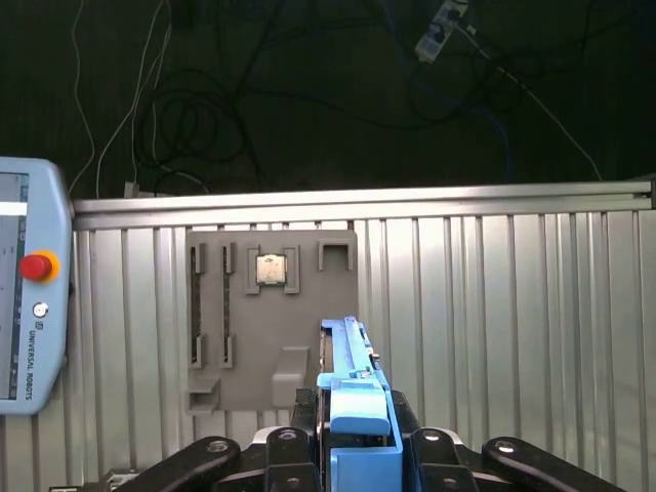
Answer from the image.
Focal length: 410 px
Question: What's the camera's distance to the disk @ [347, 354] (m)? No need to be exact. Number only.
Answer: 0.17

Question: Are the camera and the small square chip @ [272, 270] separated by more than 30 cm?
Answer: yes

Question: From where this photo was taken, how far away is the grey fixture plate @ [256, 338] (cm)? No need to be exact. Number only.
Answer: 49

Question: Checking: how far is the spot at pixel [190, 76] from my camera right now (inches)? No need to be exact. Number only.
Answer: 52

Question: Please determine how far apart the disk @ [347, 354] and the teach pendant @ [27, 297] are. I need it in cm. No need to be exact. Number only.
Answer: 45

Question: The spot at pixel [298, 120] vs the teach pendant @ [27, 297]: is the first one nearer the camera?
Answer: no

